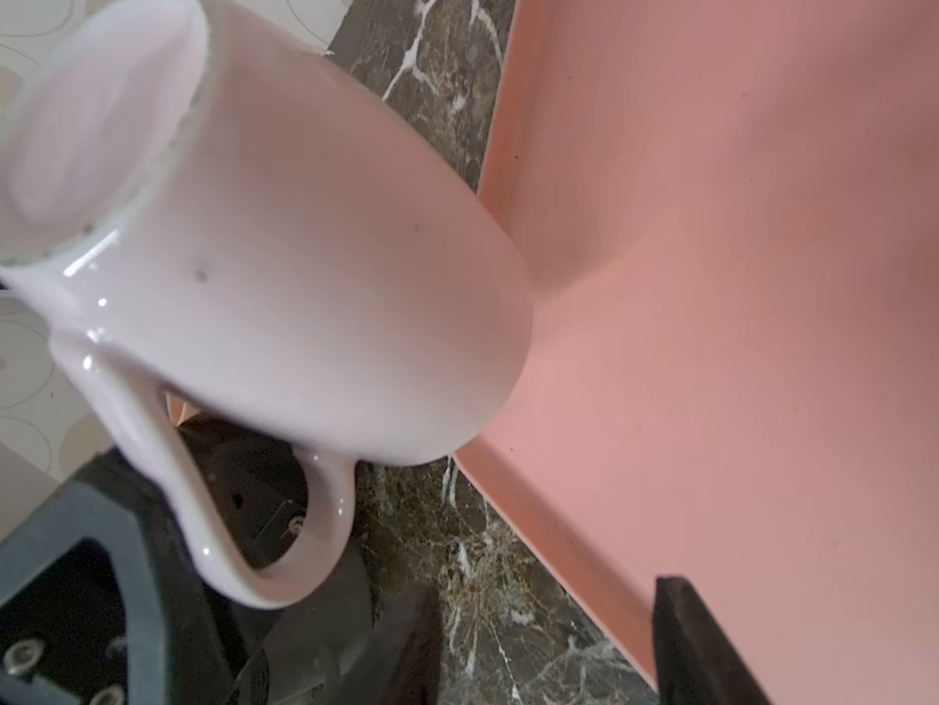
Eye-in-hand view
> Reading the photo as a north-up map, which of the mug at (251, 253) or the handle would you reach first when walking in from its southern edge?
The handle.
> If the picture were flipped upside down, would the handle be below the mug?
No.
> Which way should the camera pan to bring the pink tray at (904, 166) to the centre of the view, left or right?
Right.
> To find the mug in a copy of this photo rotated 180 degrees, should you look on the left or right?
Right.
